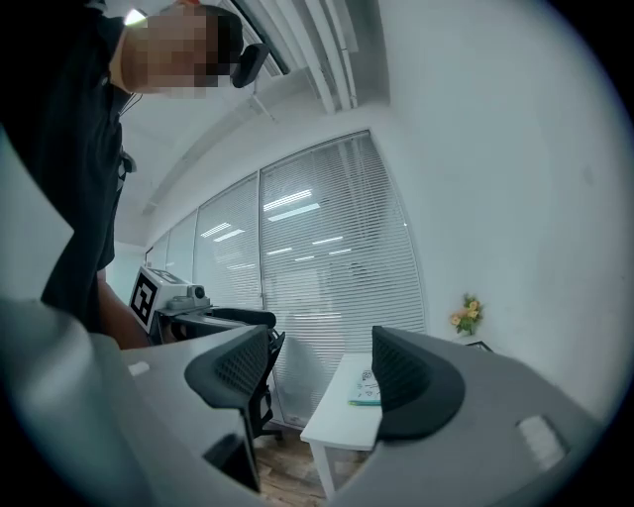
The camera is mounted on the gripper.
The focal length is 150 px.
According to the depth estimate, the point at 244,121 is 1.66 m from the camera.
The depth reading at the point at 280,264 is 1.15 m.
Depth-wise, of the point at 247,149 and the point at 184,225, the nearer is the point at 247,149.
